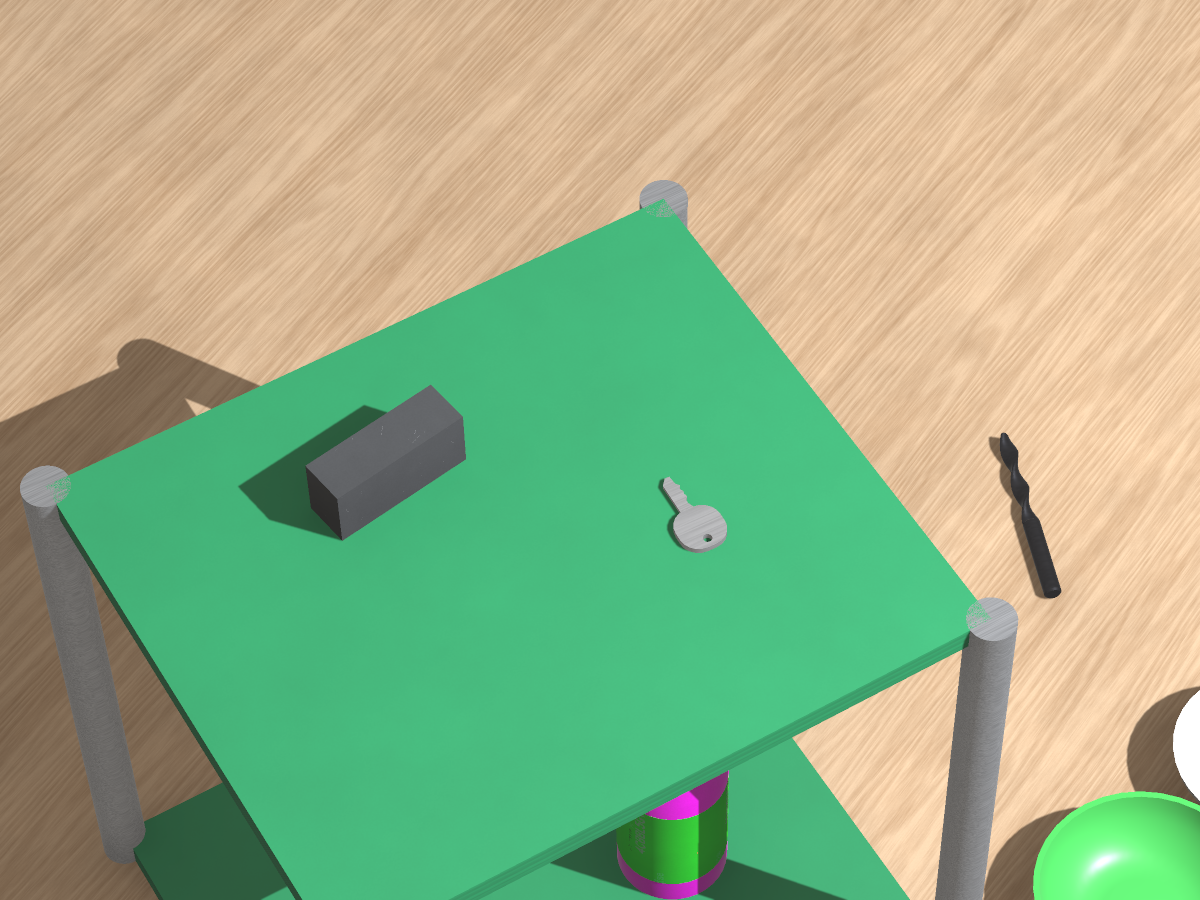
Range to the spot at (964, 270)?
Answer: 211 cm
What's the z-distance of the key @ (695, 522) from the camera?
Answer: 164 cm
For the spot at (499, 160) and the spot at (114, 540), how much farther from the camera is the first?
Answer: 52 cm
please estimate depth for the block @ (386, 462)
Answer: 163 cm
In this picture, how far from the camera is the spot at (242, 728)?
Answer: 159 cm
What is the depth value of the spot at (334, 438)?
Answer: 168 cm
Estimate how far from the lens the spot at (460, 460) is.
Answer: 167 cm
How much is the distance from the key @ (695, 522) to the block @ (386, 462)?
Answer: 13 cm
